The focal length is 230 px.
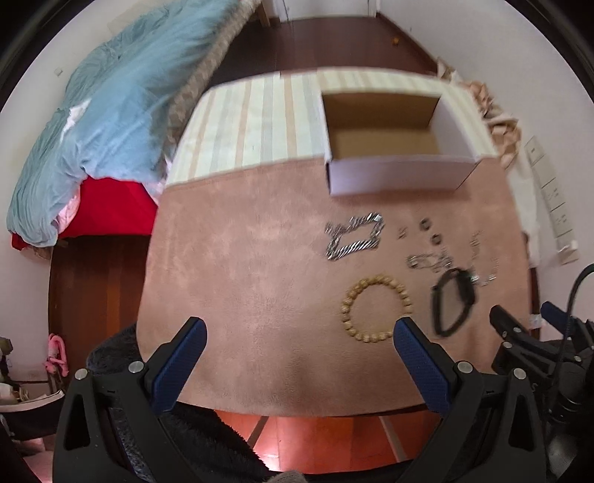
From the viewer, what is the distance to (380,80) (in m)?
0.323

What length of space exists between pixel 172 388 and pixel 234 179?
0.939 feet

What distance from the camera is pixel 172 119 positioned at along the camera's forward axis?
1.322ft

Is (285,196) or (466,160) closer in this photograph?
(466,160)

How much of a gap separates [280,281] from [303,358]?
90mm

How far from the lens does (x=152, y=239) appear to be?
30.3cm

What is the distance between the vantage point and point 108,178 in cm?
35.9

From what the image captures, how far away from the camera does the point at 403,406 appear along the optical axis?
196mm

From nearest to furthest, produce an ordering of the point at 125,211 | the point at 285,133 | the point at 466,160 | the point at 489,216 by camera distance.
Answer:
1. the point at 466,160
2. the point at 489,216
3. the point at 285,133
4. the point at 125,211

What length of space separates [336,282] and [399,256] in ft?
0.259

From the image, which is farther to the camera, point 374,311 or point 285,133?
point 285,133

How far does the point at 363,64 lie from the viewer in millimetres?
964

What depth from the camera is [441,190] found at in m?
0.254

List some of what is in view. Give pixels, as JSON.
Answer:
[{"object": "bed", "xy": [111, 122]}, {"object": "bead bracelet", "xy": [377, 308]}]

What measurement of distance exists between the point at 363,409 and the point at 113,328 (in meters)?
1.121

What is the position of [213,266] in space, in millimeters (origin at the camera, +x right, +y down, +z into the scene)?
(-108, 19, 274)

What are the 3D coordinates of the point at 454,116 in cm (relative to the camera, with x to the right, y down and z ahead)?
(21.1, -18.2, 21.1)

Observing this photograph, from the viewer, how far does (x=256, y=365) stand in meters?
0.236
